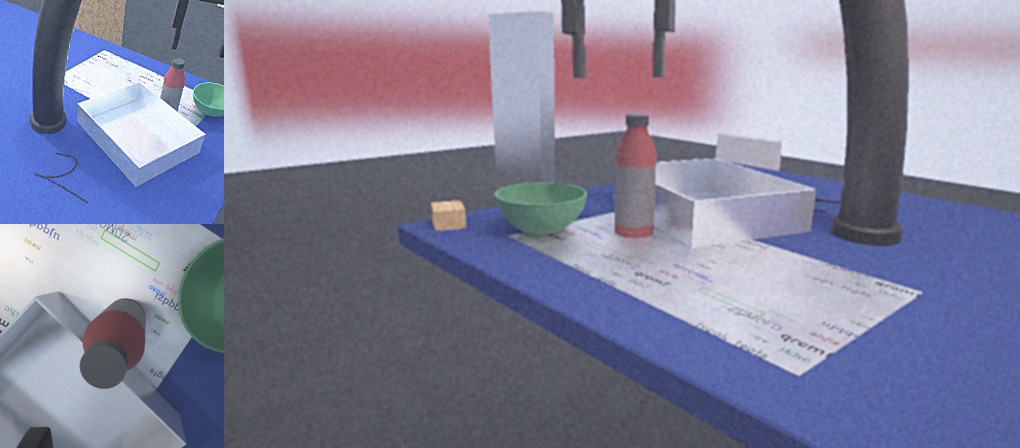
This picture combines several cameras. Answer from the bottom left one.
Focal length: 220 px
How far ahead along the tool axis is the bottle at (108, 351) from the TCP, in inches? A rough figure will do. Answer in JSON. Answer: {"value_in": 2}
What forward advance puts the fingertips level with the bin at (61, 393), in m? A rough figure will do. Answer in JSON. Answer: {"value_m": 0.20}
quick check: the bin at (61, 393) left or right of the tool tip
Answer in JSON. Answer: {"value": "left"}
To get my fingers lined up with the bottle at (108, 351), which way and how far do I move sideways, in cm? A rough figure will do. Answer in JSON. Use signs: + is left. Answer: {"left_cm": 3}
